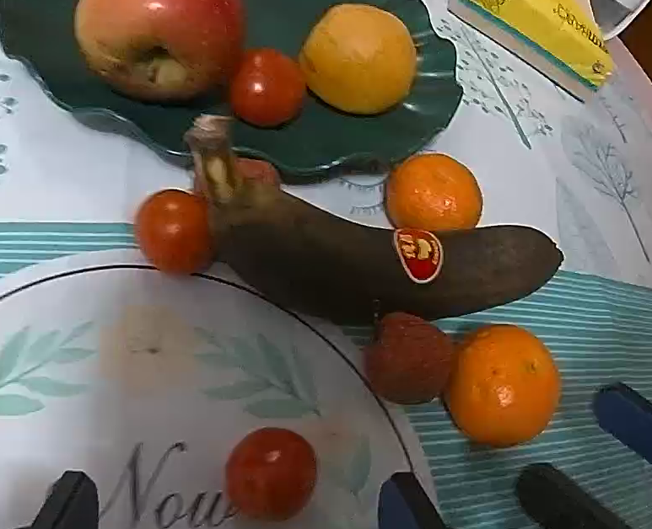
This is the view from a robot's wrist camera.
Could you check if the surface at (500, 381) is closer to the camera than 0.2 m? yes
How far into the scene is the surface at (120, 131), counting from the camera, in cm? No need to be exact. approximately 20 cm
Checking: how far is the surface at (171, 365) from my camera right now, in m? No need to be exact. approximately 0.16 m
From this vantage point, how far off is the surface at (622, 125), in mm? approximately 411 mm
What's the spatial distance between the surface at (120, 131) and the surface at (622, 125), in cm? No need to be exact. approximately 42 cm
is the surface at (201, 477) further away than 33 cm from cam no
